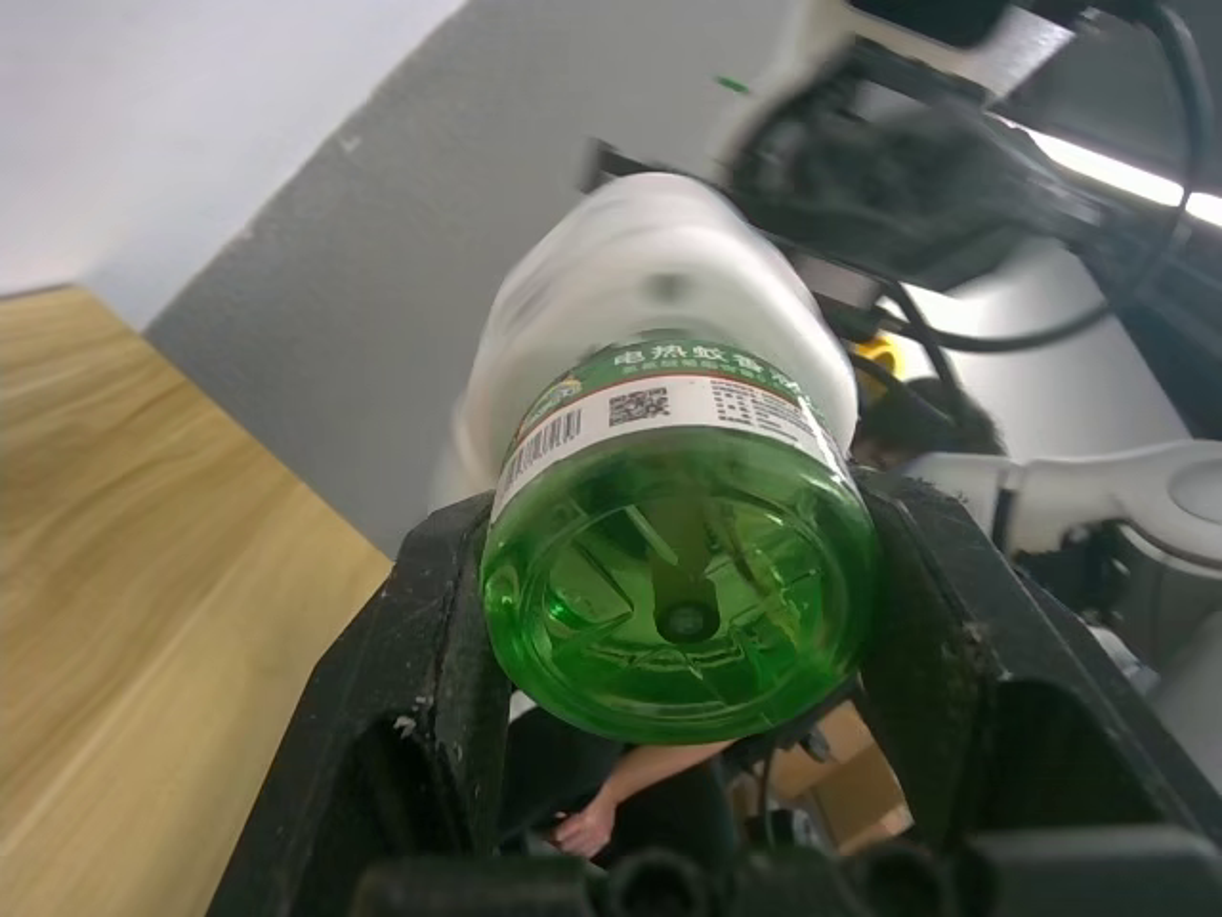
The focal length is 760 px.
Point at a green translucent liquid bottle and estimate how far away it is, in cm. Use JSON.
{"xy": [676, 572], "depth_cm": 7.9}
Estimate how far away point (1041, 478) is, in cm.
28.4
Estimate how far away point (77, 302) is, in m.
0.441
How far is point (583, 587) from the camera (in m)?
0.079
